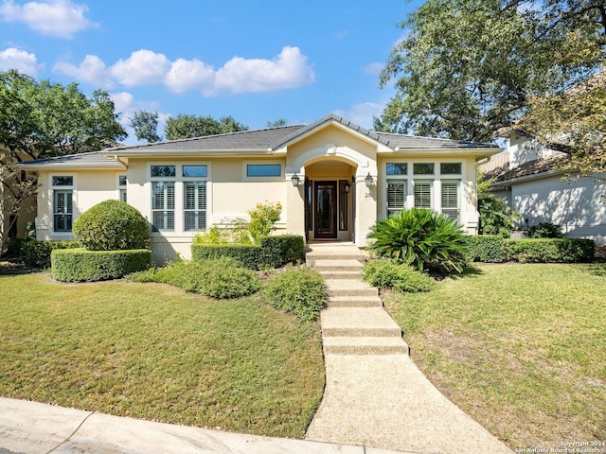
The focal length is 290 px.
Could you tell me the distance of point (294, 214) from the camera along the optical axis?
9828 mm

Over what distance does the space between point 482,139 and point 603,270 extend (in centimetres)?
1057

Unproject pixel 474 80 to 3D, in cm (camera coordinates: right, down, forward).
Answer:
(660, -562, 1132)

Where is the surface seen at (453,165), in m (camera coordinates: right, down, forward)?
(5.36, -2.22, 10.52)

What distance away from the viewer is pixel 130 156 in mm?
9961

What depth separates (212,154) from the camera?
9992mm

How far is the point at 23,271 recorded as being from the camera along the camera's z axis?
32.3 ft

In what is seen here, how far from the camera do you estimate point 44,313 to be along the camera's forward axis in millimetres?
5719

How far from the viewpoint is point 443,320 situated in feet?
18.4

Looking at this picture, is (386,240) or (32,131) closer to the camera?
(386,240)

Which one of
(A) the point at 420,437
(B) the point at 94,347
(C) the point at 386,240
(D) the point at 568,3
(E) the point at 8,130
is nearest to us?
(A) the point at 420,437

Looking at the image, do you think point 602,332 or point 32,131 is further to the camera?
point 32,131

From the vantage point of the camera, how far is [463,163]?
1043 centimetres

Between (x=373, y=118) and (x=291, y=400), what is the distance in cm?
3179

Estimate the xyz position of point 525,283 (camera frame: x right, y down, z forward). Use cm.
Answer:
(548, 139, 724)

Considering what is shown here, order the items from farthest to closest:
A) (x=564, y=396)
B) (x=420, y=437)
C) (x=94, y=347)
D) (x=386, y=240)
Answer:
(x=386, y=240), (x=94, y=347), (x=564, y=396), (x=420, y=437)

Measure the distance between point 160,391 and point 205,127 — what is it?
32161 mm

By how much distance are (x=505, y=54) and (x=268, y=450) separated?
1262 centimetres

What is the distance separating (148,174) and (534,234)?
1432 centimetres

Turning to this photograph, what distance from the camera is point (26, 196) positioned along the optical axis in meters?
11.9

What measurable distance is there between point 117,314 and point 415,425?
17.6ft

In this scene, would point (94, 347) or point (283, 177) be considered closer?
point (94, 347)

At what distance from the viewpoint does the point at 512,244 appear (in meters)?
9.66
